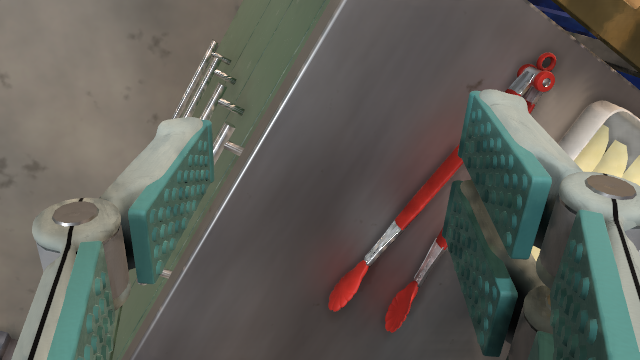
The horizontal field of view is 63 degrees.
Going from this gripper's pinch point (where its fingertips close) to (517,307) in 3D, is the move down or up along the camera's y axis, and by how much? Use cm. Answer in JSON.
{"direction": "down", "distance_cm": 2.6}

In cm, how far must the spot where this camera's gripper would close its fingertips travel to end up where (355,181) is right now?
31.0

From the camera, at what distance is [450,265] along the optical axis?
19.74 inches

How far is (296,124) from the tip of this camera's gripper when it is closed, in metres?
0.279

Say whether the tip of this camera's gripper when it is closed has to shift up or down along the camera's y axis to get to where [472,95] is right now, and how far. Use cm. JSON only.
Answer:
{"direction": "up", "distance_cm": 2.3}

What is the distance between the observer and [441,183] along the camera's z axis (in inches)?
16.90

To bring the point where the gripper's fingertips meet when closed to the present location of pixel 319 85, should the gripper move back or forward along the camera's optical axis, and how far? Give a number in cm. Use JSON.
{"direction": "forward", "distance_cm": 26.5}

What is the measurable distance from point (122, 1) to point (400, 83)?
3.135ft

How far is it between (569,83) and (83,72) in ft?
3.565

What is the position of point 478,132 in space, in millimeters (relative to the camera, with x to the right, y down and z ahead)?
(37, -11, 122)

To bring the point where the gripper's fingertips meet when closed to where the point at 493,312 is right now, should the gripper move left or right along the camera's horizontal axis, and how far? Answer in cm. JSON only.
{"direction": "right", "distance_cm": 3.3}

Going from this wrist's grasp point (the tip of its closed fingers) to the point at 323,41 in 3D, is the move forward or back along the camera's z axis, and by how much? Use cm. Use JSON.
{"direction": "forward", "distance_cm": 25.2}

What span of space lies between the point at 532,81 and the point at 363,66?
0.134m

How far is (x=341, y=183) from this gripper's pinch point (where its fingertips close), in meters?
0.307

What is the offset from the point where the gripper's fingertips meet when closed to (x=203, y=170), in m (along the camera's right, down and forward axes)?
(-0.033, -0.004, 0.006)

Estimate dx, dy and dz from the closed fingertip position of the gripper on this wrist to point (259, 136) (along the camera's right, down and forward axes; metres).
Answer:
(-0.050, -0.035, 0.278)

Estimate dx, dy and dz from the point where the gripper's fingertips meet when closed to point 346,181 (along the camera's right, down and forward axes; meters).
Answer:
(0.019, 0.000, 0.307)

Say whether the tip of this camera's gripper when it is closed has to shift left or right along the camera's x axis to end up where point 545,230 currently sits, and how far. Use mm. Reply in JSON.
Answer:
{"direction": "right", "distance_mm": 41}

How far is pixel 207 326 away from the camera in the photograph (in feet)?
1.546

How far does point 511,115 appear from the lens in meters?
0.116
